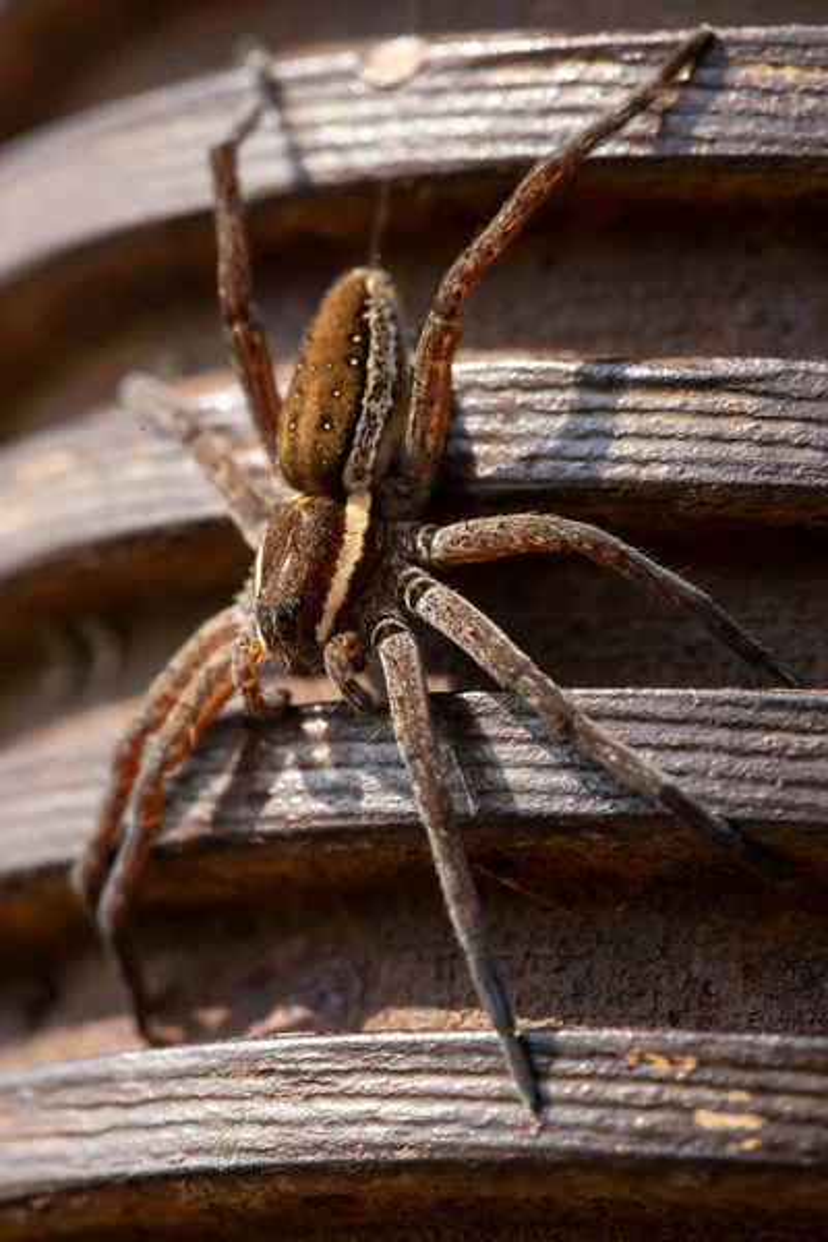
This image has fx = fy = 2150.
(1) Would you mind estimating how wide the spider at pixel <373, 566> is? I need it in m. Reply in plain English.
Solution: To grasp the spider at pixel <373, 566>, the gripper must open about 0.040 m.
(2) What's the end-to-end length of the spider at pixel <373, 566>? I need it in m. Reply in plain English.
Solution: The span of the spider at pixel <373, 566> along its longest direction is 0.058 m.
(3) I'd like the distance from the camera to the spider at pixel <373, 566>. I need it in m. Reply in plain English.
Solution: The camera is separated from the spider at pixel <373, 566> by 0.123 m.
